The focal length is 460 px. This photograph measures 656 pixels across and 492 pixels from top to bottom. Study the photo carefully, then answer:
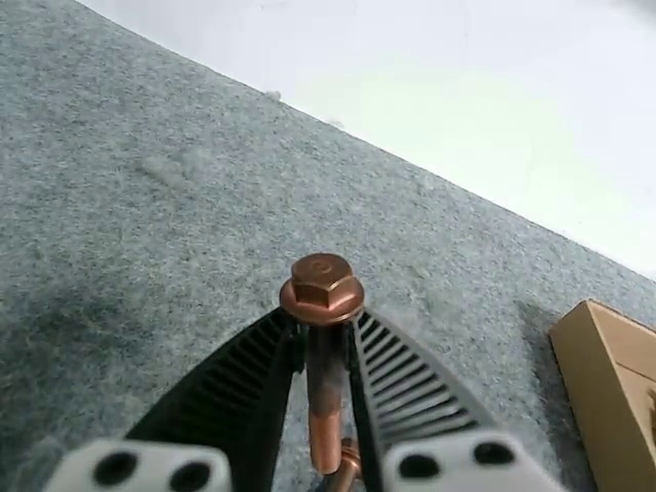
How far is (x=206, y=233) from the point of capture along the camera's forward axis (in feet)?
0.892

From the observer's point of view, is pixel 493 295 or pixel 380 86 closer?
pixel 493 295

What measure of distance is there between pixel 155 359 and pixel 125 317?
25mm

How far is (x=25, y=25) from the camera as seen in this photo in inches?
13.24

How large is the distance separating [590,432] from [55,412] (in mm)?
288

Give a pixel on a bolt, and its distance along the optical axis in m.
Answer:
[321,291], 0.104 m

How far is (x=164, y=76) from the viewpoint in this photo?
1.211 feet

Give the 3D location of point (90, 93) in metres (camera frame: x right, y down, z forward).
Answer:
(-0.160, -0.104, 0.315)

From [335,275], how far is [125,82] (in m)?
0.305

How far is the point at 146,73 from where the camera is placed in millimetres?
360

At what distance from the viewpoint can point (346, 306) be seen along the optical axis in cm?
10.7

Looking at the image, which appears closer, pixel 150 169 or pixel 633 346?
pixel 150 169

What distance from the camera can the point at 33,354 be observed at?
0.605 ft

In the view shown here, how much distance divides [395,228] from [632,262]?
329 millimetres

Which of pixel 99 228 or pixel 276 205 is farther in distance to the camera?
pixel 276 205

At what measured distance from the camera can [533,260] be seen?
0.429 metres

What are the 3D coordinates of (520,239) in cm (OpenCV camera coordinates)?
(18.8, -0.8, 44.8)

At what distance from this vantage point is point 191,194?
0.289m
